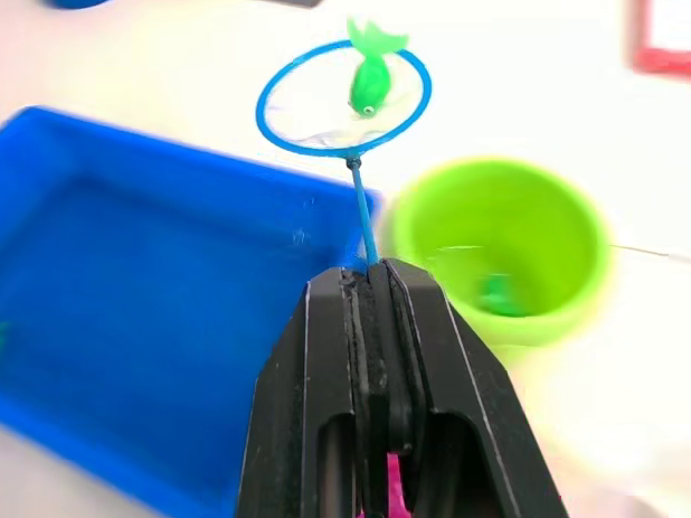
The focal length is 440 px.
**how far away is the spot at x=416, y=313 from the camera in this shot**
Approximately 6.9 centimetres.

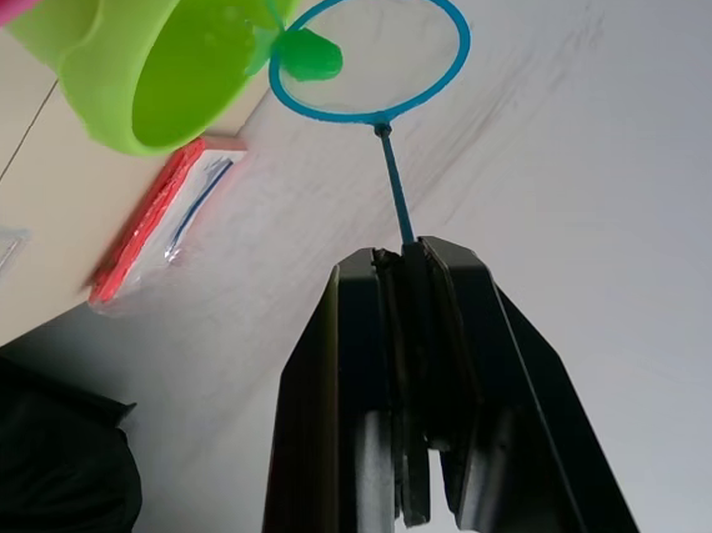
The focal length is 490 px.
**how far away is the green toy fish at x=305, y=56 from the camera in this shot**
Approximately 18.3 centimetres.

